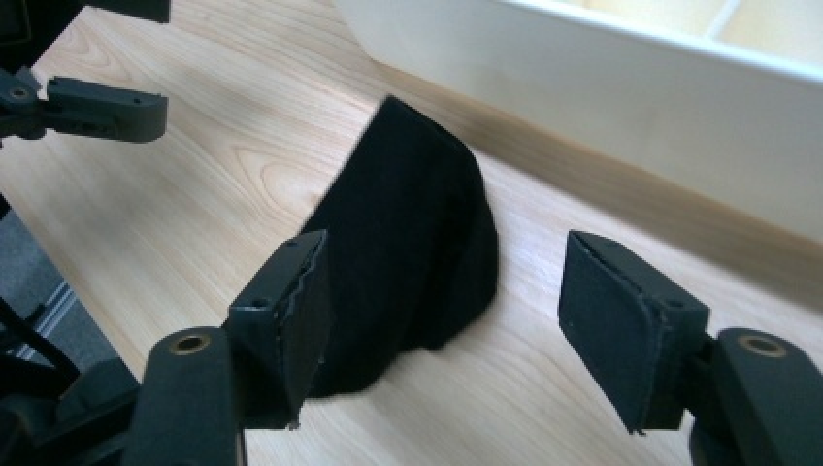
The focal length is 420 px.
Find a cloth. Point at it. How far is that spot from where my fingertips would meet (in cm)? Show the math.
Where the fingertips would meet: at (444, 257), depth ≈ 11.2 cm
Cloth: at (418, 253), depth ≈ 18.0 cm
Ahead = object depth − fingertip depth = 18.0 − 11.2 = 6.8 cm
Right of the fingertips ≈ -0.6 cm
Down from the fingertips ≈ 0.2 cm
Total distance = √(ahead² + right² + down²) = √(6.8² + (-0.6)² + 0.2²) = 6.8 cm
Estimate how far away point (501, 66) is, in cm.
16.2
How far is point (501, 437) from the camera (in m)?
0.153
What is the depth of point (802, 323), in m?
0.136
